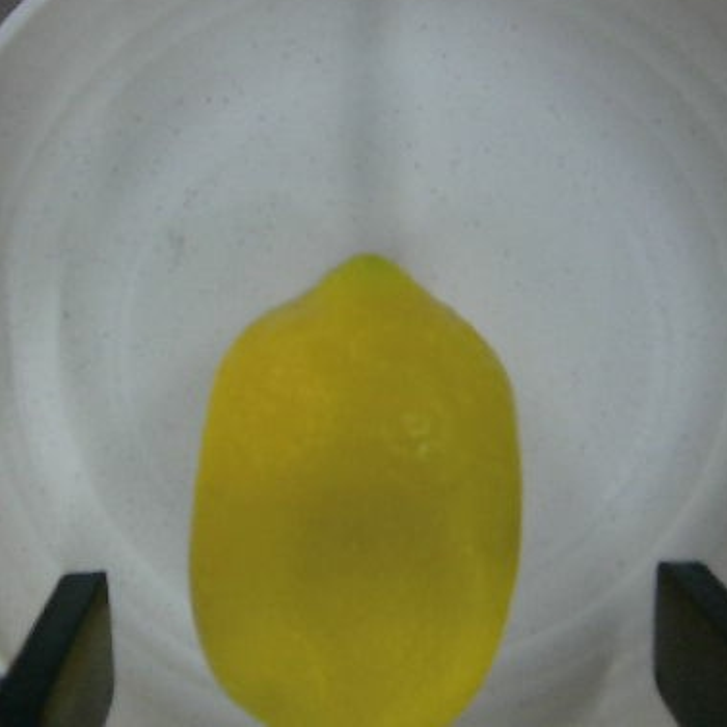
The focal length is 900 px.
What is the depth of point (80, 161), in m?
0.179
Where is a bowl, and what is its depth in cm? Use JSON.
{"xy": [471, 62], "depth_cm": 17.6}
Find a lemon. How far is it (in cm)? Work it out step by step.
Location: (355, 525)
Edge pixels: (195, 490), (519, 490)
Span in pixels = 519 − 195 = 324 px
True span ≈ 5.3 cm
Depth = focal length × true span ÷ span in pixels = 900 × 5.3 ÷ 324 = 14.7 cm
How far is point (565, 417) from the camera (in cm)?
19.1
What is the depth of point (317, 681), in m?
0.140
